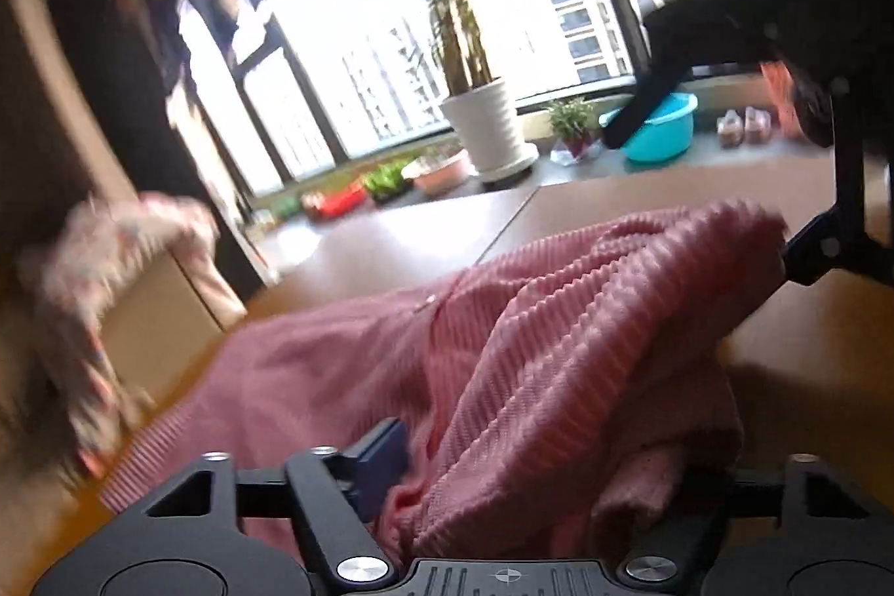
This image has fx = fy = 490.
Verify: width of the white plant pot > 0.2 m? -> yes
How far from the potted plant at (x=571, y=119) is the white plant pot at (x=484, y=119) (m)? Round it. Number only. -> 0.3
